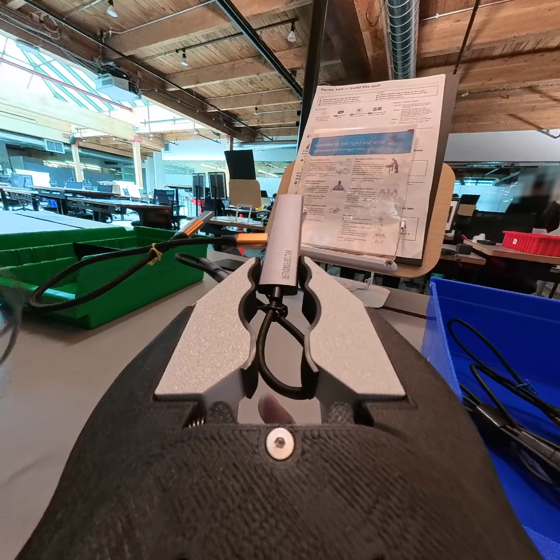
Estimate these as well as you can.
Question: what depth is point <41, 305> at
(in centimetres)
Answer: That's 20.7 centimetres.

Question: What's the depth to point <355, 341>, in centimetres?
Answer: Its depth is about 7.8 centimetres.

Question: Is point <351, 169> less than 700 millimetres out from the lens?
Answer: Yes

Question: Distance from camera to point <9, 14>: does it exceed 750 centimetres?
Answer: No

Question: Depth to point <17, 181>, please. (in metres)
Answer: The camera is 4.521 metres from point <17, 181>.

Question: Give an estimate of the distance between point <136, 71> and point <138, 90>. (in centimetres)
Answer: Estimated: 90.5 centimetres.

